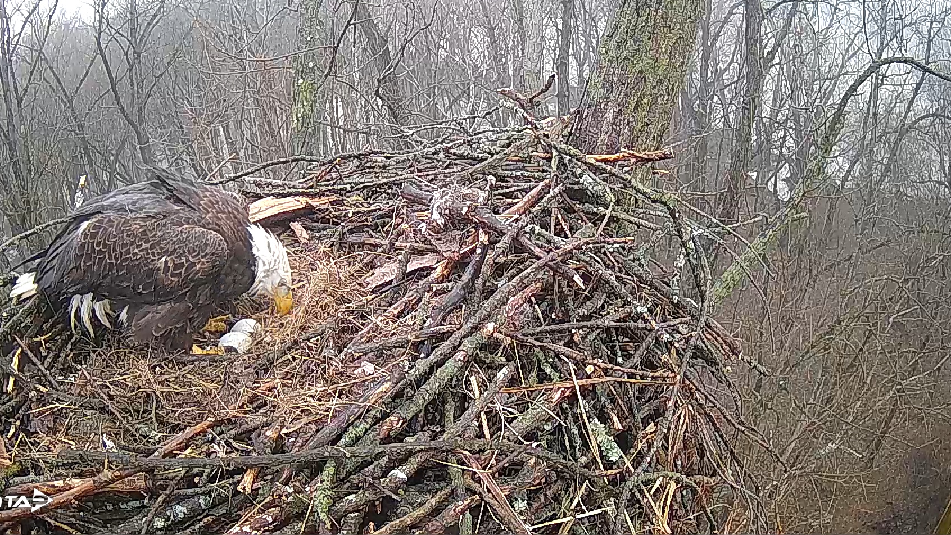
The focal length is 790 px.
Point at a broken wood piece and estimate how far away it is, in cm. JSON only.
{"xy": [283, 205], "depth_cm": 240.6}
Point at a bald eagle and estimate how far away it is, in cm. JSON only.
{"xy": [158, 259], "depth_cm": 198.5}
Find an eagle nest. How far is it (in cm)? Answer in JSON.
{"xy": [388, 365], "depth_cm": 172.8}
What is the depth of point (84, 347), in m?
1.98
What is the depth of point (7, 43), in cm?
201.7
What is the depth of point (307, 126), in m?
2.68
